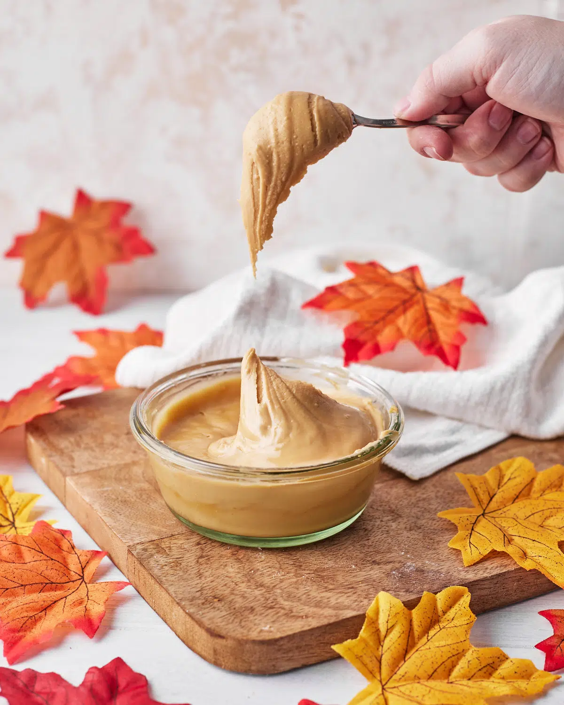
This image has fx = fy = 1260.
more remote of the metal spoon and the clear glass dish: the metal spoon
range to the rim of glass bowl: 55.3 centimeters
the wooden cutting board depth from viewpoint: 55.8 centimeters
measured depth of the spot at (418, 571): 56.4 centimeters
